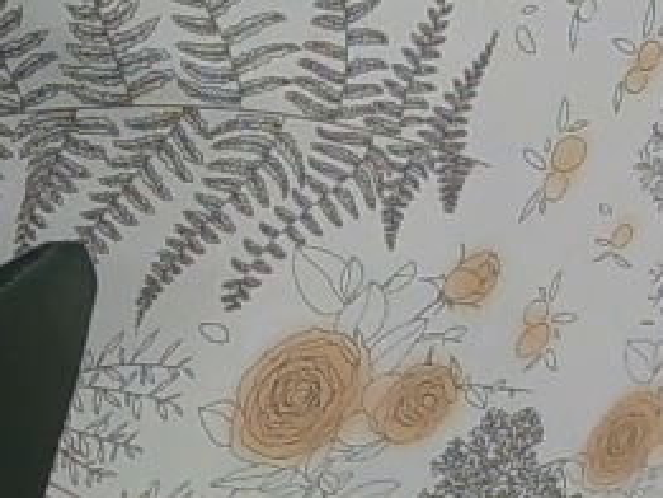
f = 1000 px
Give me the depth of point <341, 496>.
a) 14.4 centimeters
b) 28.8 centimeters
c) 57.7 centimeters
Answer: b)
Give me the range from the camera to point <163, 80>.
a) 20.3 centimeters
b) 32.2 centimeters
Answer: a)
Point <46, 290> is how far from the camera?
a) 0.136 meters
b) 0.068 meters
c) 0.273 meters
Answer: a)
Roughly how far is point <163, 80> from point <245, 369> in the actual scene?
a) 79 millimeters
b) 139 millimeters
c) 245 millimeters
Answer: a)
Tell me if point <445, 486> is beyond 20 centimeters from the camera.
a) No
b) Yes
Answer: b)
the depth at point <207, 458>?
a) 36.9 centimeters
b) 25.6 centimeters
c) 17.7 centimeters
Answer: b)
